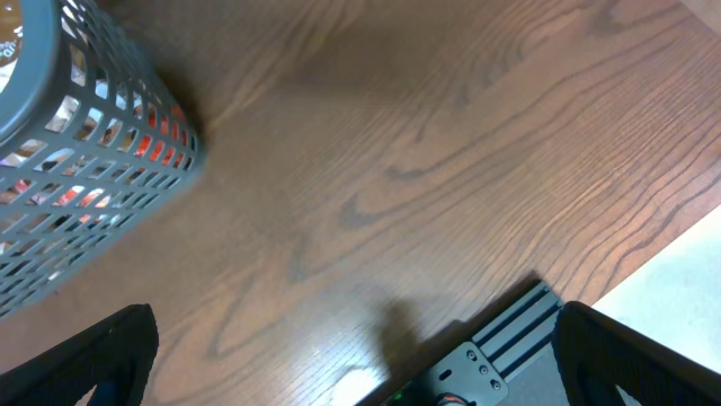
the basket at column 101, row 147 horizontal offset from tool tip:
left 204 millimeters
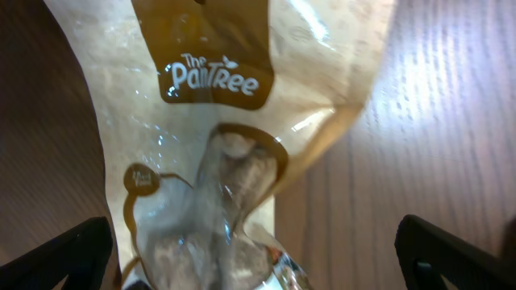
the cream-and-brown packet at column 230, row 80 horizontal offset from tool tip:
left 12 millimeters
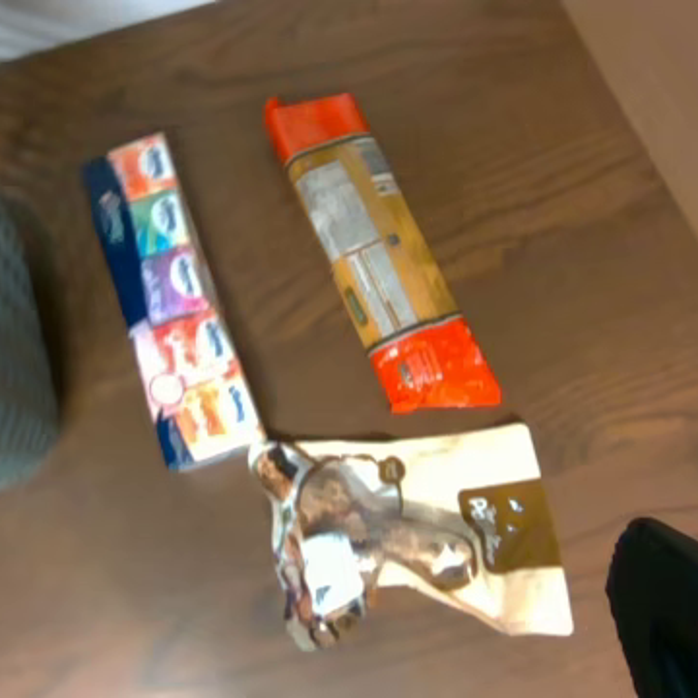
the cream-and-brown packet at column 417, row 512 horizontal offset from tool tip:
right 111 millimeters
